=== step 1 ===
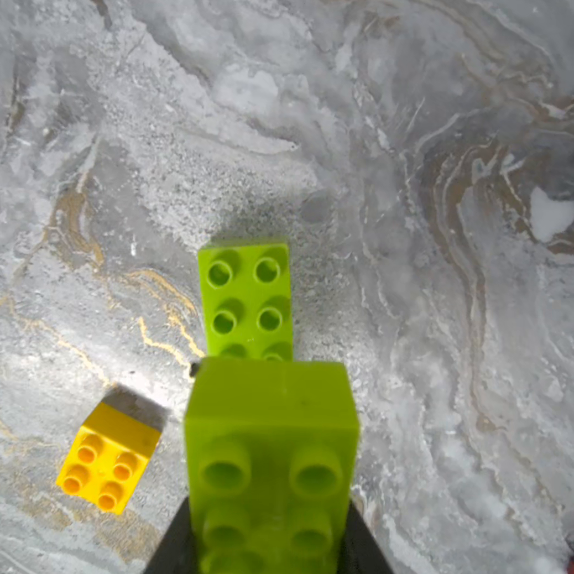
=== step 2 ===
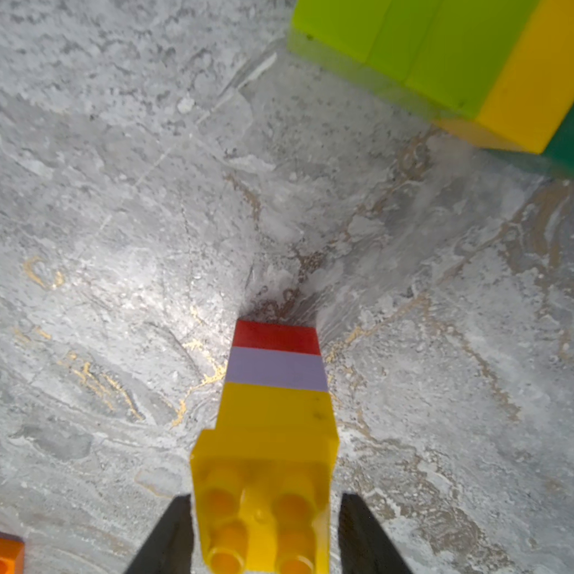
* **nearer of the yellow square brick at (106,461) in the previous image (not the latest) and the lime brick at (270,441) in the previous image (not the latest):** the lime brick
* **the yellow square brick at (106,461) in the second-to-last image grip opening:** 3.1 cm
